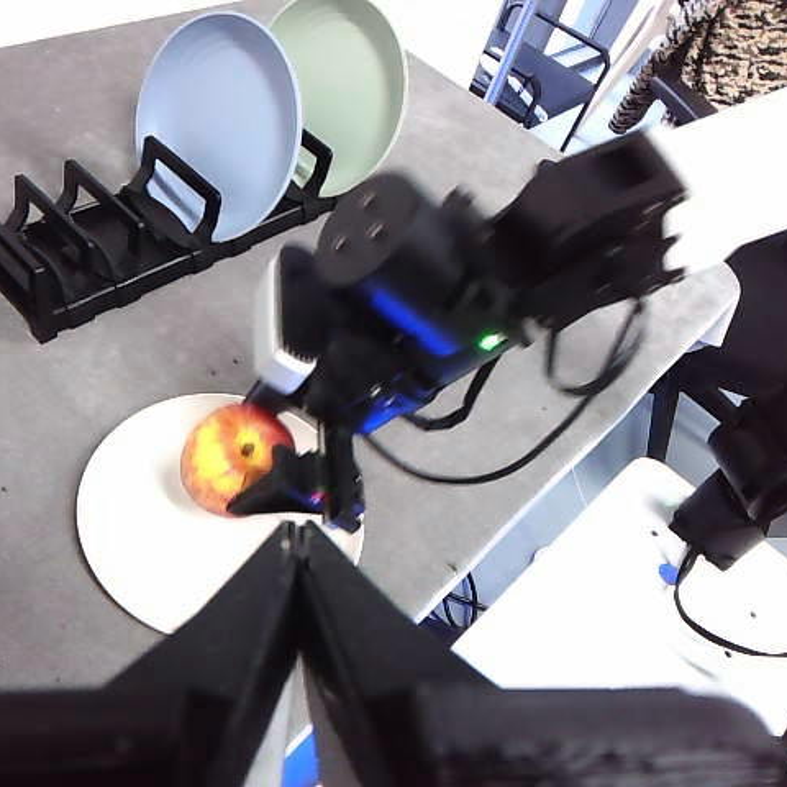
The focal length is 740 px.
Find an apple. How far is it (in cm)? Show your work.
Location: (232, 441)
Edge pixels: (189, 494), (268, 413)
Apparent span = √((268 - 189)² + (494 - 413)²) = 113 px
Physical span ≈ 7.5 cm
Depth = focal length · physical span / apparent span = 740 · 7.5 / 113 = 49.1 cm
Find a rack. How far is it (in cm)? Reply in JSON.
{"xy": [68, 266], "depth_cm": 63.3}
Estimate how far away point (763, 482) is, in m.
0.537
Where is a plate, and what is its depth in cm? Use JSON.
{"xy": [222, 90], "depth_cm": 67.5}
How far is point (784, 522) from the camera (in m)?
0.591
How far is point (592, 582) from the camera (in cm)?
57.5
